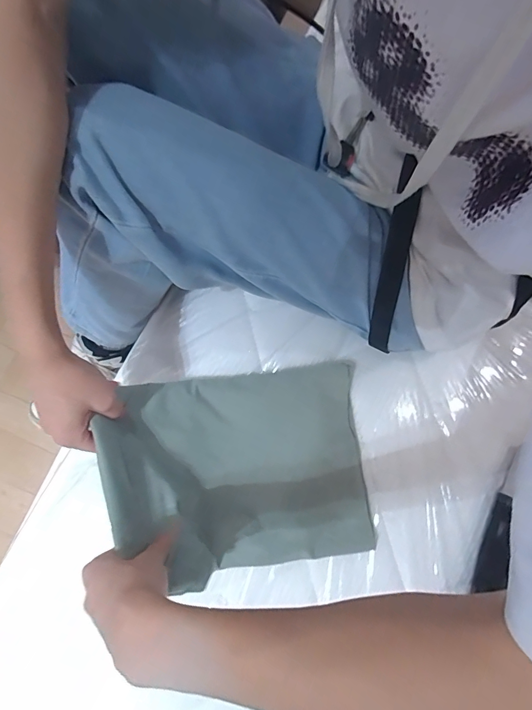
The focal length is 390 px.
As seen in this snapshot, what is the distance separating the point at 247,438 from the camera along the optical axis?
0.464 meters

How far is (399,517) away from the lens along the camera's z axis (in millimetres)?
472

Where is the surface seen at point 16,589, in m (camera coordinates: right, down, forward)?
(-0.319, 0.299, 0.493)

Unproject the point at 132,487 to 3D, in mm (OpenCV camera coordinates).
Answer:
(-130, 129, 376)

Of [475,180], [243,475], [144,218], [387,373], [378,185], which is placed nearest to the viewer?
[475,180]

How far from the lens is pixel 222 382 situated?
1.537 feet

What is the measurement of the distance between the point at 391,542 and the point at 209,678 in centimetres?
30.9

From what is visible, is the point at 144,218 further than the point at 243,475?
No

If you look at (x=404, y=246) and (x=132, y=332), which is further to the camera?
(x=132, y=332)

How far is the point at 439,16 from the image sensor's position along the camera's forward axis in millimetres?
182

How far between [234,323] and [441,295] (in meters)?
0.253

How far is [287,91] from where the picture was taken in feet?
1.284

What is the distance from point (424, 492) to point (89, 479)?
413mm

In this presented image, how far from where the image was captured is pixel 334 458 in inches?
18.55

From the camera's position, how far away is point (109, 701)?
1.599 ft

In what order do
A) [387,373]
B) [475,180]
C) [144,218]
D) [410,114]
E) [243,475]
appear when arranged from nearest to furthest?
[410,114] < [475,180] < [144,218] < [243,475] < [387,373]

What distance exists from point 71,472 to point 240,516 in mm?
219

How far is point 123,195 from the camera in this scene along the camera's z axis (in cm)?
30.8

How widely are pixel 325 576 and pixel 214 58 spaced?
556mm

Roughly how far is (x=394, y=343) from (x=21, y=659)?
60.7cm

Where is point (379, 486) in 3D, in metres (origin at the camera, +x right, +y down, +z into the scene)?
(0.140, 0.162, 0.475)

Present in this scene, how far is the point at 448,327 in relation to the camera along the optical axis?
43.9 cm
